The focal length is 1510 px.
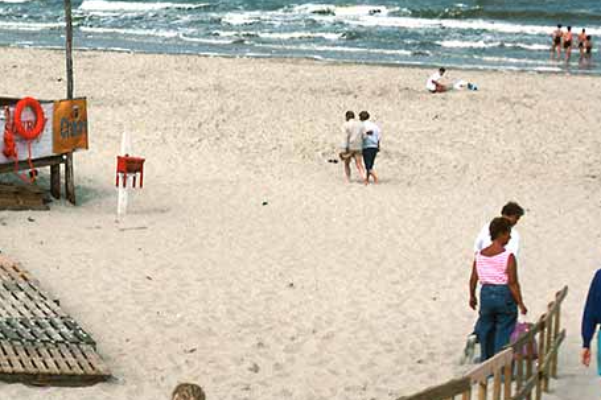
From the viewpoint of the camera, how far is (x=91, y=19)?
184ft

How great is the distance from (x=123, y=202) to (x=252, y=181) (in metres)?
4.21

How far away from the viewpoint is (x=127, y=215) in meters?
20.8

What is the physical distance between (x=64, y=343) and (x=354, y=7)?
161 feet

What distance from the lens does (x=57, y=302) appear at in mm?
14197

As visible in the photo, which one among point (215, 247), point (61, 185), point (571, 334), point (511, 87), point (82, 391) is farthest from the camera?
point (511, 87)

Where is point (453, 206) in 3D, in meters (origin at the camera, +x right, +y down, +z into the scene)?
(2.24, 0.10, 22.55)

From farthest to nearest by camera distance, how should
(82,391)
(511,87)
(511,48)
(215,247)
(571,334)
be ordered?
(511,48) > (511,87) > (215,247) > (571,334) > (82,391)

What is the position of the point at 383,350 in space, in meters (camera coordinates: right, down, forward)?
(0.76, 1.38, 13.98)

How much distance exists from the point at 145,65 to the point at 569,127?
12.7m

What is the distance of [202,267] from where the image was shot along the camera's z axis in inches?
685

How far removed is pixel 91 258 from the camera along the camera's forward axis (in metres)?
17.4

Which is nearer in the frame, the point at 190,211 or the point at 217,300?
the point at 217,300

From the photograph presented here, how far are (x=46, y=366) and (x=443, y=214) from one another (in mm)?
11076

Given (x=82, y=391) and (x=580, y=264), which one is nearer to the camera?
(x=82, y=391)

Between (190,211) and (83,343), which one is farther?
(190,211)

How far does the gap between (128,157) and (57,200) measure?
147 cm

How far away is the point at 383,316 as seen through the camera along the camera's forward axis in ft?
50.8

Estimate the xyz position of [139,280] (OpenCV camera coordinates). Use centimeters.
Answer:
(-174, 87, 1630)

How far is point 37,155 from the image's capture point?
20963mm

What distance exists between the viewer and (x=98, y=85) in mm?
35361

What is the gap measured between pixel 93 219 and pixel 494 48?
2866 cm

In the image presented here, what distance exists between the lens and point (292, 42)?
158 ft
